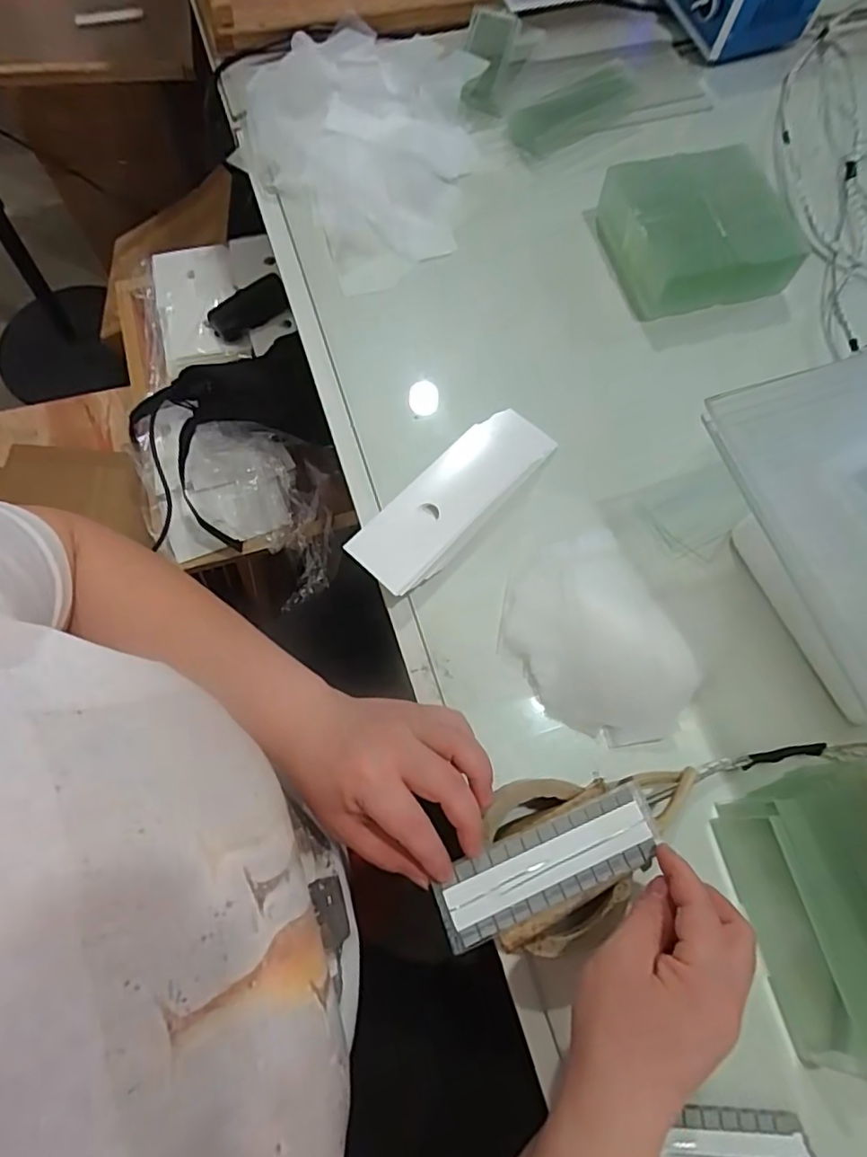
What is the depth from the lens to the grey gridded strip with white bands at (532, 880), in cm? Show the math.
Opposite edges: (441, 915), (650, 816)
Real span across the line of sight ≈ 13.5 cm
Span in pixels = sqrt((650 - 441)^2 + (915 - 816)^2) = 231 px
Focal length ≈ 580 px
Distance = focal length * real span / span in pixels = 580 * 13.5 / 231 = 33.9 cm
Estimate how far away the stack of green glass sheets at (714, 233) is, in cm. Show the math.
Opposite edges: (603, 251), (790, 214)
Real span across the line of sight ≈ 17.4 cm
Span in pixels = sqrt((790 - 603)^2 + (251 - 214)^2) = 191 px
Distance = focal length * real span / span in pixels = 580 * 17.4 / 191 = 52.8 cm
